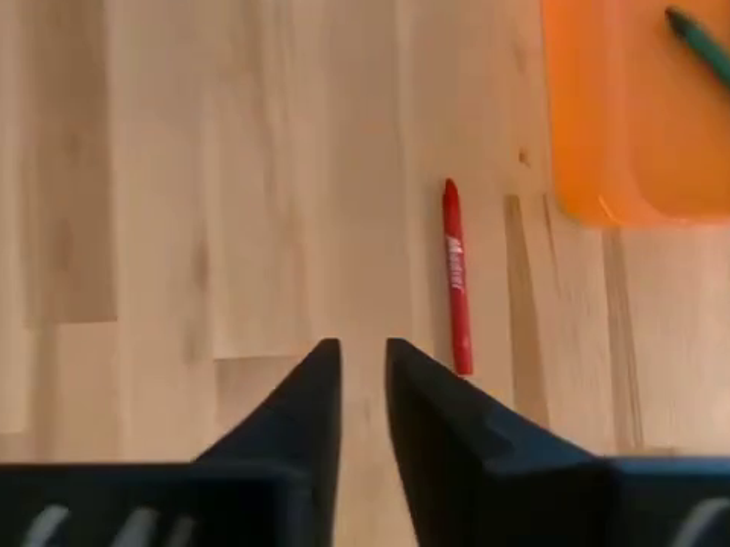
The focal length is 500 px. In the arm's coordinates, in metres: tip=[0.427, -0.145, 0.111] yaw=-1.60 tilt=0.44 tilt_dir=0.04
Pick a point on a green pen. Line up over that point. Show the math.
Green pen: pixel (723, 69)
Going straight down, the gripper lands at: (353, 334)
Offset right in the image: about 0.162 m
Offset up in the image: about 0.117 m
Image right, in the arm's axes = (cos(yaw), sin(yaw)) = (cos(-1.60), sin(-1.60)) = (-0.029, -1.000)
Image up, in the arm's axes = (-sin(yaw), cos(yaw)) = (1.000, -0.029)
Move = offset right * image right + offset up * image up = 0.162 * (-0.029, -1.000) + 0.117 * (1.000, -0.029) = (0.112, -0.165) m
New position = tip + move = (0.427, -0.145) + (0.112, -0.165) = (0.539, -0.310) m
Distance to move = sqrt(0.112^2 + (-0.165)^2) = 0.199 m
Already lined up (within 0.02 m)? 0.199 >= 0.02, so no
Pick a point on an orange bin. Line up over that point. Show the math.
Orange bin: pixel (648, 105)
Going straight down, the gripper lands at: (353, 334)
Offset right in the image: about 0.134 m
Offset up in the image: about 0.104 m
Image right, in the arm's axes = (cos(yaw), sin(yaw)) = (cos(-1.60), sin(-1.60)) = (-0.029, -1.000)
Image up, in the arm's axes = (-sin(yaw), cos(yaw)) = (1.000, -0.029)
Move = offset right * image right + offset up * image up = 0.134 * (-0.029, -1.000) + 0.104 * (1.000, -0.029) = (0.100, -0.137) m
New position = tip + move = (0.427, -0.145) + (0.100, -0.137) = (0.527, -0.282) m
Distance to move = sqrt(0.100^2 + (-0.137)^2) = 0.170 m
Already lined up (within 0.02 m)? 0.170 >= 0.02, so no
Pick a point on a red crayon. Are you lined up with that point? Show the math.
Red crayon: pixel (457, 274)
Going straight down, the gripper lands at: (353, 334)
Offset right in the image: about 0.046 m
Offset up in the image: about 0.026 m
Image right, in the arm's axes = (cos(yaw), sin(yaw)) = (cos(-1.60), sin(-1.60)) = (-0.029, -1.000)
Image up, in the arm's axes = (-sin(yaw), cos(yaw)) = (1.000, -0.029)
Move = offset right * image right + offset up * image up = 0.046 * (-0.029, -1.000) + 0.026 * (1.000, -0.029) = (0.025, -0.047) m
New position = tip + move = (0.427, -0.145) + (0.025, -0.047) = (0.452, -0.192) m
Distance to move = sqrt(0.025^2 + (-0.047)^2) = 0.053 m
Lined up (within 0.02 m)? 0.053 >= 0.02, so no
